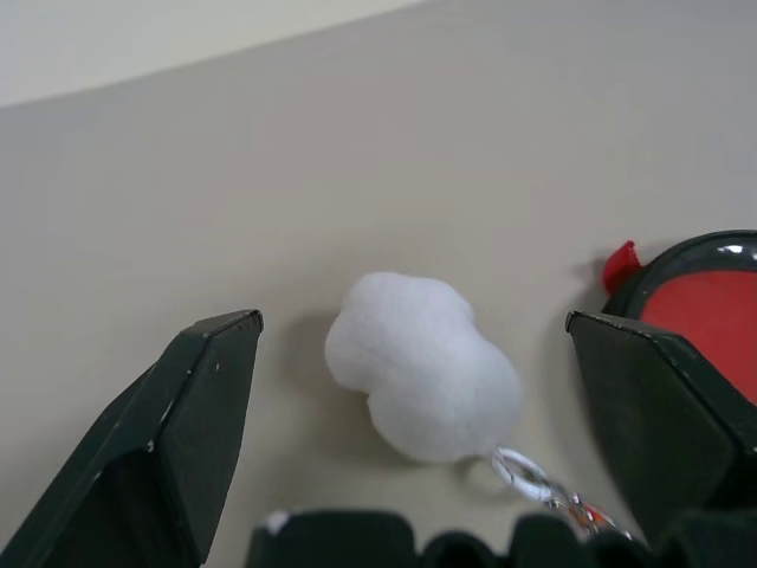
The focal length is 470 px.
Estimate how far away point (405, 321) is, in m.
0.12
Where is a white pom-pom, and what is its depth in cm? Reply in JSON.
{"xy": [422, 363], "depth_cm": 11.7}
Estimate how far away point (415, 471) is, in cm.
12.6
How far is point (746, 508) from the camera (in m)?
0.06
